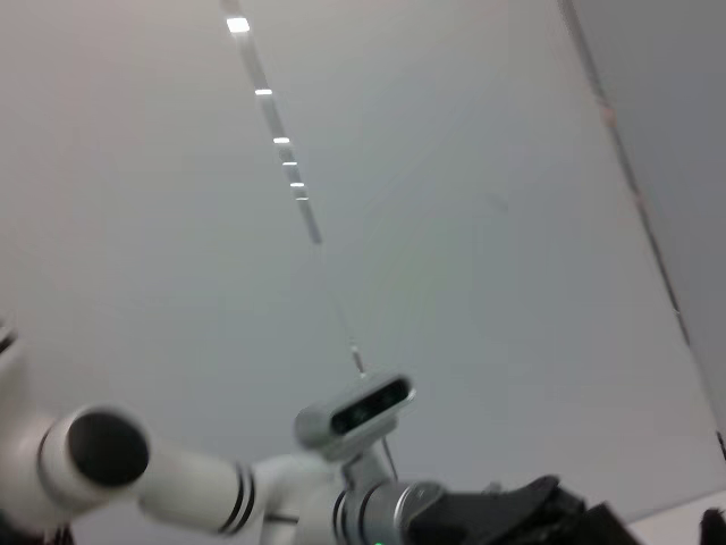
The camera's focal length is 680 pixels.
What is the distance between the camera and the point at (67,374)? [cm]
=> Around 79 centimeters.
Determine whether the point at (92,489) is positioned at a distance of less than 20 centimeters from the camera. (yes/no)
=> No
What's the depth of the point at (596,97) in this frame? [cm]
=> Around 87 centimeters.
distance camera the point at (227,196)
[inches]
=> The point at (227,196) sits about 32 inches away.
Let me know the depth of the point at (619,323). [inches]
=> Approximately 34 inches.
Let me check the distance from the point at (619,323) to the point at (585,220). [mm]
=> Around 135 millimeters.
